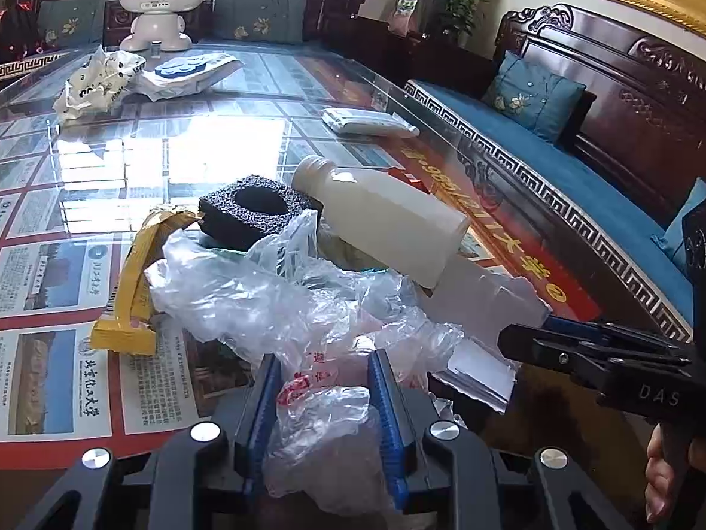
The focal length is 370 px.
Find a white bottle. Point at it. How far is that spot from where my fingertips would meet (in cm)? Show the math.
Where the fingertips would meet: at (323, 367), depth ≈ 13.1 cm
White bottle: at (404, 227), depth ≈ 23.1 cm
Ahead = object depth − fingertip depth = 23.1 − 13.1 = 10.0 cm
Right of the fingertips ≈ 5.1 cm
Down from the fingertips ≈ -6.3 cm
Distance = √(ahead² + right² + down²) = √(10.0² + 5.1² + (-6.3)²) = 12.9 cm
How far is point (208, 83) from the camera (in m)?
0.515
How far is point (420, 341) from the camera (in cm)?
13.3
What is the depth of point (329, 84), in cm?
71.3
